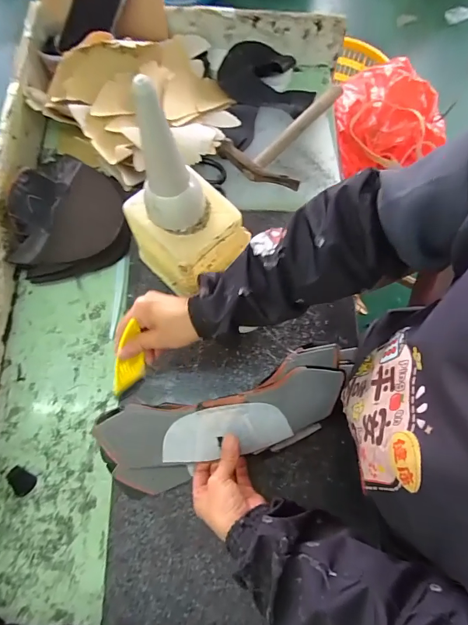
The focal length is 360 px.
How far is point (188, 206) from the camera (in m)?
0.37
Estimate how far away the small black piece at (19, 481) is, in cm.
48.9
